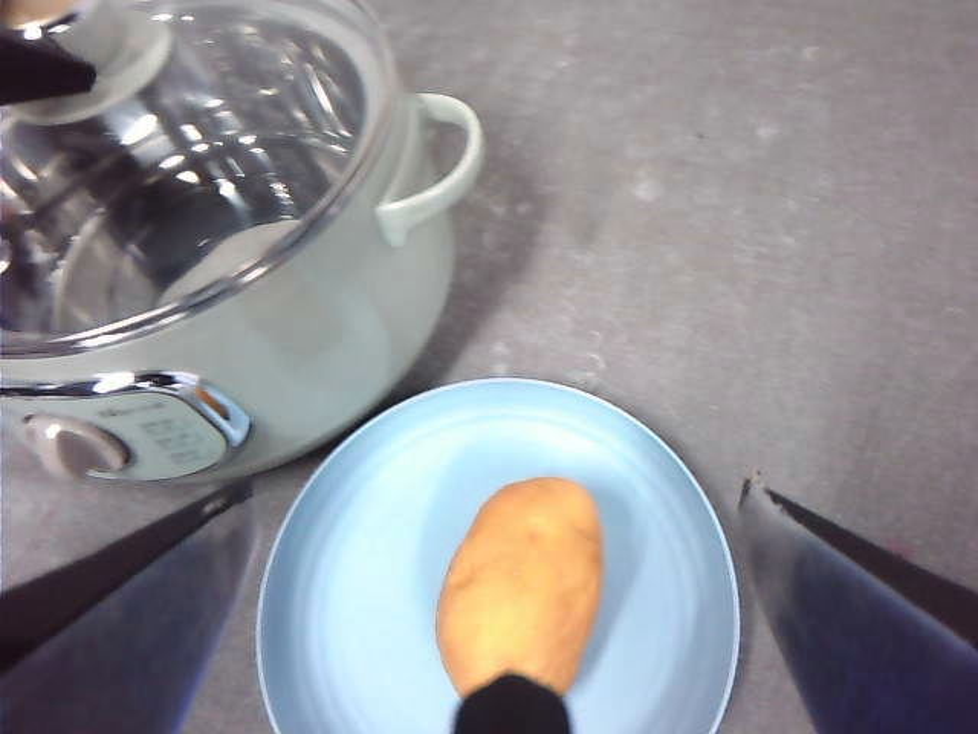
how wide the potato is (inches)? Number only.
Answer:
2.4
Which of the potato and the plate is at the greater distance from the camera?
Answer:
plate
Give me the direct distance from the plate located at (365,551) to the potato located at (523,581). [inches] Number only.
Answer:
4.0
